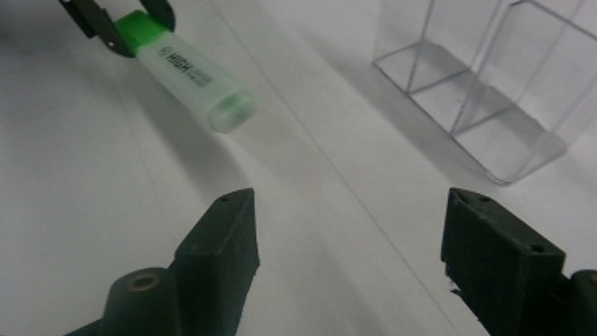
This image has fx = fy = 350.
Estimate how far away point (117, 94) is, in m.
0.229
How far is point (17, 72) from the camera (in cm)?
23.9
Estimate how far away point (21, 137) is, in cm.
20.8
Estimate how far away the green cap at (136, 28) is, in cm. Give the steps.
True span ≈ 1.9 cm
Edge pixels: (123, 38), (151, 19)
Span in the image = √((151 - 123)² + (38 - 19)²) = 34 px
Depth = focal length · true span / span in the image = 350 · 1.9 / 34 = 19.6 cm
